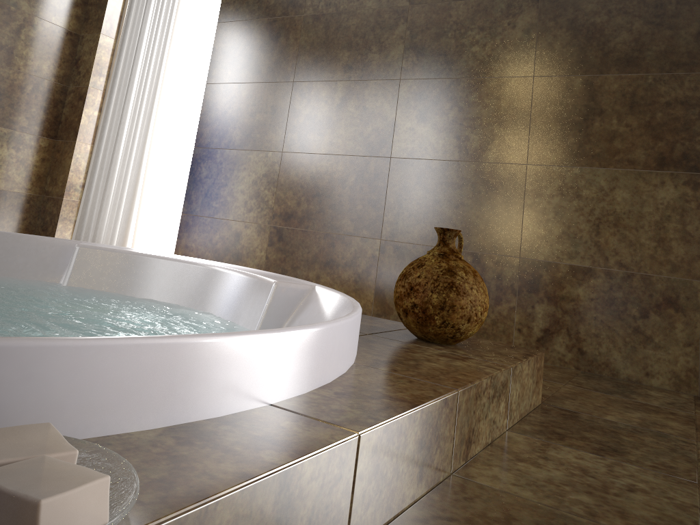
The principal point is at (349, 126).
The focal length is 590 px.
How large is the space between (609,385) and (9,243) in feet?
6.50

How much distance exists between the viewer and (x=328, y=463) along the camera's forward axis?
60 centimetres

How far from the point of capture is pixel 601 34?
227 cm

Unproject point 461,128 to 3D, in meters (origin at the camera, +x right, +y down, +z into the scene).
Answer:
(0.46, 0.01, 2.46)

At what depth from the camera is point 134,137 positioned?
336 centimetres

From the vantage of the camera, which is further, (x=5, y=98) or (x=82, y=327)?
(x=5, y=98)

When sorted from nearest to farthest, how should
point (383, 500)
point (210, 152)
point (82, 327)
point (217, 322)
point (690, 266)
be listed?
1. point (383, 500)
2. point (82, 327)
3. point (217, 322)
4. point (690, 266)
5. point (210, 152)

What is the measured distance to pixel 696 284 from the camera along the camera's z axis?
6.36 ft

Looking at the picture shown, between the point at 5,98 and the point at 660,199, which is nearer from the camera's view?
the point at 660,199

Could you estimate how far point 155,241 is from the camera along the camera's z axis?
3.89 metres

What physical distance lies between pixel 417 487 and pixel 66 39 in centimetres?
374

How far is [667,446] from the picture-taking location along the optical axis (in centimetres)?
123

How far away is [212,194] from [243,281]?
4.72ft

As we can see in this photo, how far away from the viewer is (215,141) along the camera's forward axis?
3113 millimetres

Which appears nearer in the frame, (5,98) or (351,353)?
(351,353)

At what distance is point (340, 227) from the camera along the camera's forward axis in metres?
2.63

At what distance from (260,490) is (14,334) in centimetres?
80

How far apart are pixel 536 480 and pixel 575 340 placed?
126 cm

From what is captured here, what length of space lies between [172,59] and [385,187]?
217 cm

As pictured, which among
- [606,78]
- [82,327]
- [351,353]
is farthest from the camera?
[606,78]

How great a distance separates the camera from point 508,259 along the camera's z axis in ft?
7.37

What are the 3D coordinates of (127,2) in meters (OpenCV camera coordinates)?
(-1.49, -0.83, 3.96)

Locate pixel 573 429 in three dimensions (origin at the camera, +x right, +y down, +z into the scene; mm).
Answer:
(479, 650, 1267)
